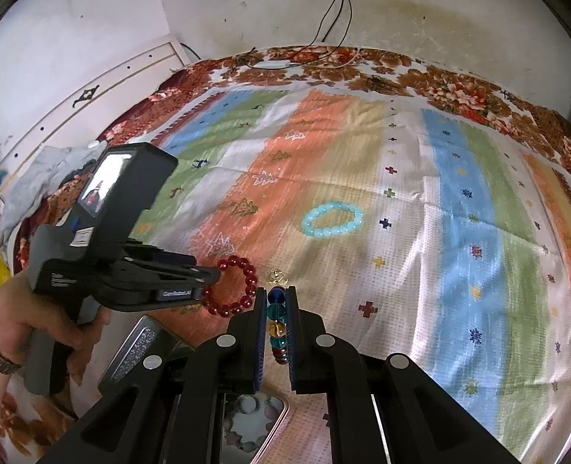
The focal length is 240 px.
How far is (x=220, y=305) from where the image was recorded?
0.800 ft

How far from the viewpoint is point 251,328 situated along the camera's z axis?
8.5 centimetres

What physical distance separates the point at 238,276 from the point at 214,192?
160 millimetres

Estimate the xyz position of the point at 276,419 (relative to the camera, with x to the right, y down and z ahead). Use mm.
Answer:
(-7, 161, 158)

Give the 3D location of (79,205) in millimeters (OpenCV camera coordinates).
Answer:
(-139, -20, 115)

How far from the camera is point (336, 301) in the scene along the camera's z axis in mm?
234

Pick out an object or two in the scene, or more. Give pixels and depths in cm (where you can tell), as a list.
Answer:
- jewelry tray [276, 419]: 15.8 cm
- multicolour bead bracelet [276, 326]

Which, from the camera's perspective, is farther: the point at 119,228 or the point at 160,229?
the point at 160,229

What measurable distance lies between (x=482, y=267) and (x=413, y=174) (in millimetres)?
182

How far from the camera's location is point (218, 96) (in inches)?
26.48

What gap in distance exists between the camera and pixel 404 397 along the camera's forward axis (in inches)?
1.87

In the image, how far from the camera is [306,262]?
26.8 cm

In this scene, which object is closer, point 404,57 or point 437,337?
point 437,337

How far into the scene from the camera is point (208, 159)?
42.5cm

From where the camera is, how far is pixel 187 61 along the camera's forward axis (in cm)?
96.6

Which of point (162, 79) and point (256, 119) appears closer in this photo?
point (256, 119)

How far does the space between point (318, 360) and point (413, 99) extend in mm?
732

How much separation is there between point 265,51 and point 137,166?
3.500 feet
